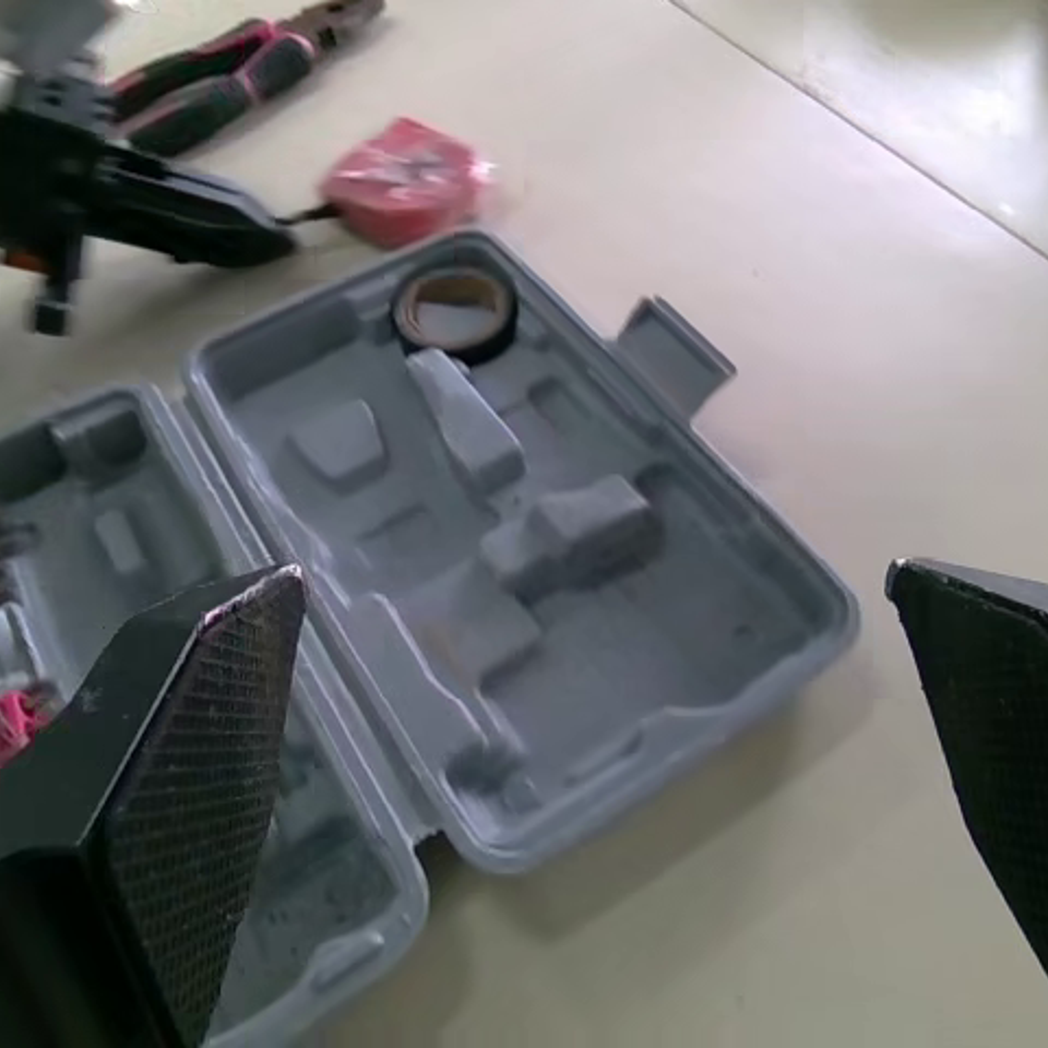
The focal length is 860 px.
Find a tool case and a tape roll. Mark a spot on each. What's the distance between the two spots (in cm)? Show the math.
Tool case: pixel (560, 601), depth ≈ 24.2 cm
Tape roll: pixel (459, 289), depth ≈ 30.2 cm
Gap in the image plane ≈ 11.0 cm
Depth gap = 30.2 - 24.2 = 6.0 cm
Distance = √(gap in the image plane² + depth gap²) = √(11.0² + 6.0²) = 12.5 cm
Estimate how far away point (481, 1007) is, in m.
0.19
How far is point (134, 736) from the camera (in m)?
0.06
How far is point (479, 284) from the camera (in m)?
0.30
